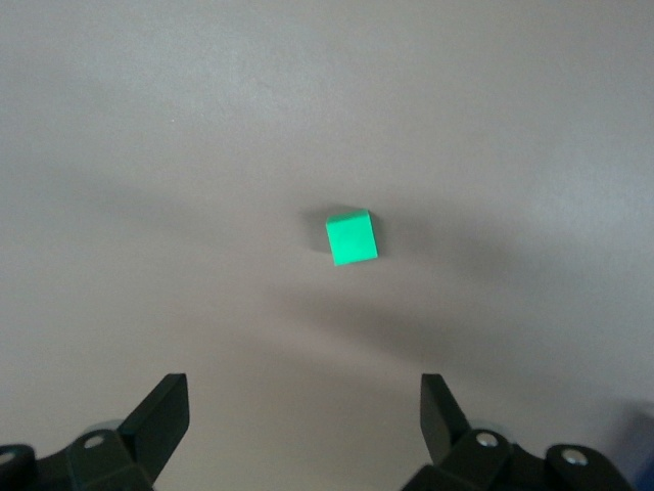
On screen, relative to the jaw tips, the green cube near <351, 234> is higher.
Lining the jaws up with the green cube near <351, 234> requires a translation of 2.6 centimeters to the right and 6.1 centimeters up.
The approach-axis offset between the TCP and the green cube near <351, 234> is 14.2 centimeters.
